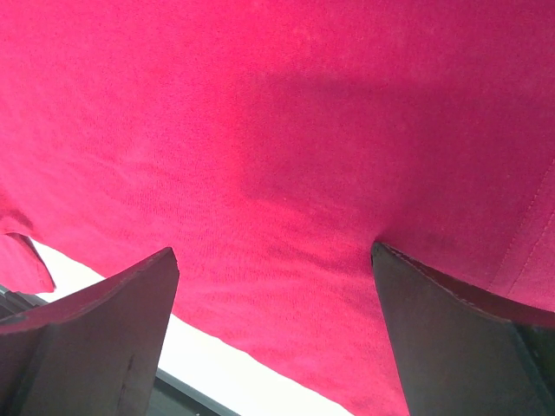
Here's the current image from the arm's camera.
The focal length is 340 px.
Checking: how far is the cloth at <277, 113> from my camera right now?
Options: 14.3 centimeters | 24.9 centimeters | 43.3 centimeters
14.3 centimeters
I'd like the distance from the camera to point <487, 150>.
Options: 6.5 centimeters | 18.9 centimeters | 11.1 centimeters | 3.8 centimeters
11.1 centimeters
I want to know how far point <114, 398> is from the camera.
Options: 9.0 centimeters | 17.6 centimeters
9.0 centimeters
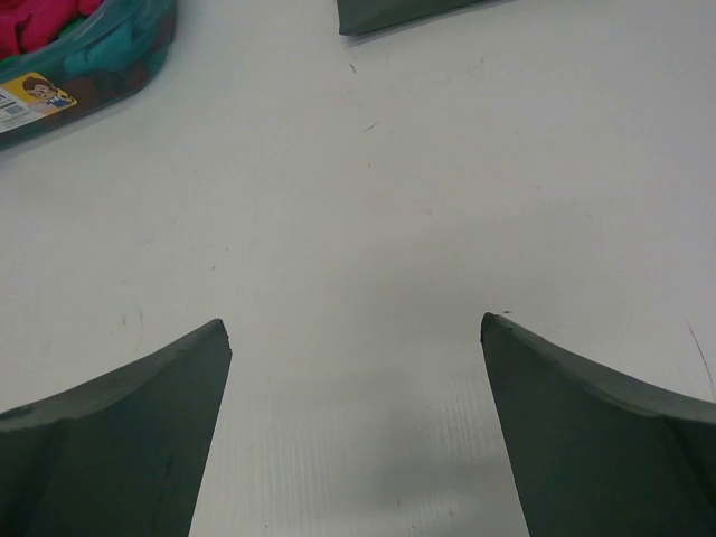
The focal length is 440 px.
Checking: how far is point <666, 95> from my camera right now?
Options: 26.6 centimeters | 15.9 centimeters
26.6 centimeters
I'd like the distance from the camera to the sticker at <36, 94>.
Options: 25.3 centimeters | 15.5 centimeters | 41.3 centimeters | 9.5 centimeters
41.3 centimeters
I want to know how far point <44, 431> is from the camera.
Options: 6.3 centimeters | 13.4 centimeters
6.3 centimeters
